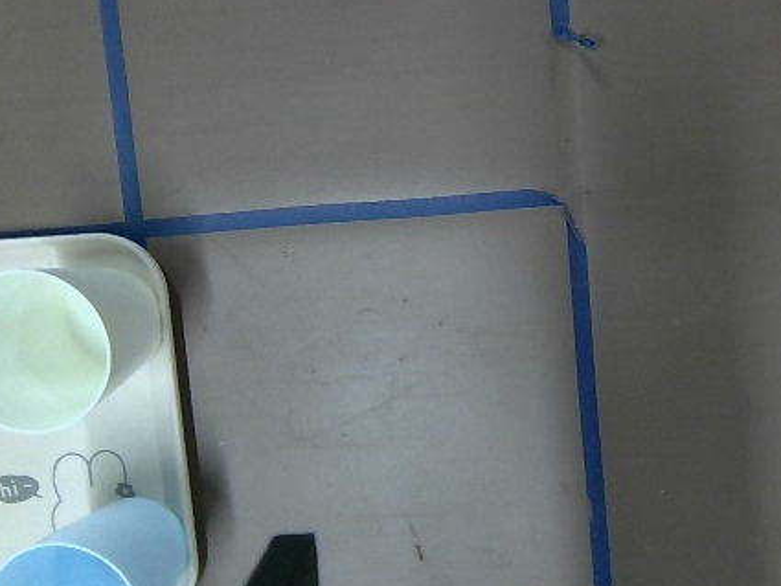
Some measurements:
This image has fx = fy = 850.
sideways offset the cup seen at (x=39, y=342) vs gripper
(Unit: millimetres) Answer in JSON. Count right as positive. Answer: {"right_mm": -283}
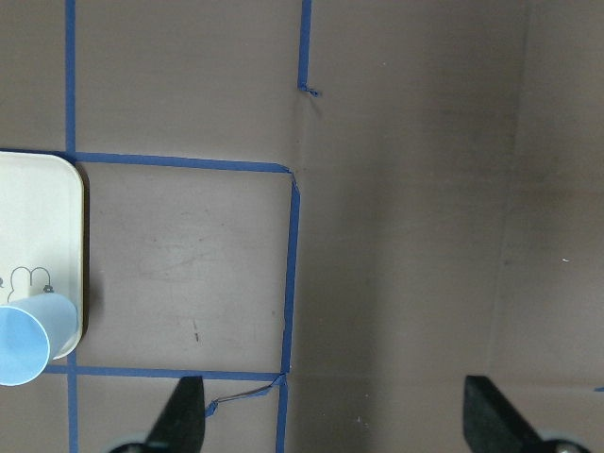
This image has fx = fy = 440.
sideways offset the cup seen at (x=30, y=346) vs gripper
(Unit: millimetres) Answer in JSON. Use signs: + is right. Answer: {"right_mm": -304}
